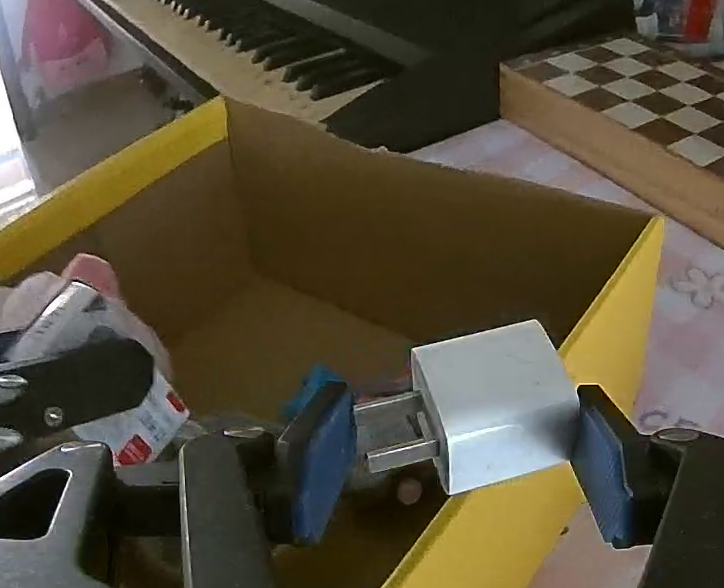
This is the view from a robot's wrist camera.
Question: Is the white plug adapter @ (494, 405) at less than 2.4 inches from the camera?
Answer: No

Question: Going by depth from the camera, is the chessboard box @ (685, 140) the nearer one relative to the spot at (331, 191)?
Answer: No

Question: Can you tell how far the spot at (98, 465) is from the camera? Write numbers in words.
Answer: Three inches

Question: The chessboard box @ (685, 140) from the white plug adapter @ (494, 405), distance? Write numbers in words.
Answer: Fifteen inches

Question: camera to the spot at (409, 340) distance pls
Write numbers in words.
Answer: Sixteen inches

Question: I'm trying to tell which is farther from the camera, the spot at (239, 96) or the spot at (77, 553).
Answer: The spot at (239, 96)

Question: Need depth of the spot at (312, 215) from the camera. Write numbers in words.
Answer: Fifteen inches

